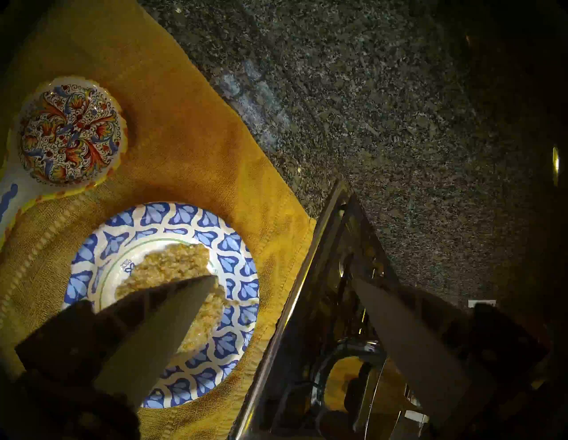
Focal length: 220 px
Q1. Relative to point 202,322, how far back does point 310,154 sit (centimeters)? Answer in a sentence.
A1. It's 21.7 cm deeper.

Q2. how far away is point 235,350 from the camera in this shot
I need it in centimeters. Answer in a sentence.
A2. Point 235,350 sits about 20.9 cm away.

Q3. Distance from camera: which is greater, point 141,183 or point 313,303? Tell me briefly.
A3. Probably point 313,303.

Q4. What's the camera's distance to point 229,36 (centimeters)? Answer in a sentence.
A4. I'd say 30.8 cm.

